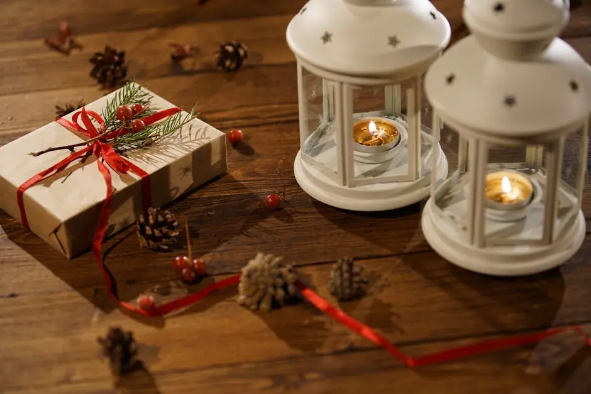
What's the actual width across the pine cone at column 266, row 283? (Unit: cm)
4.1 centimeters
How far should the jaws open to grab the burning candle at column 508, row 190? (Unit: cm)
3.7 centimeters
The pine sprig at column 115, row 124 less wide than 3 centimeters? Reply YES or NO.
NO
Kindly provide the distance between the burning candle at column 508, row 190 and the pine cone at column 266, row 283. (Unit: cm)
19.8 centimeters
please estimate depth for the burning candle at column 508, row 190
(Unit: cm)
98.7 centimeters
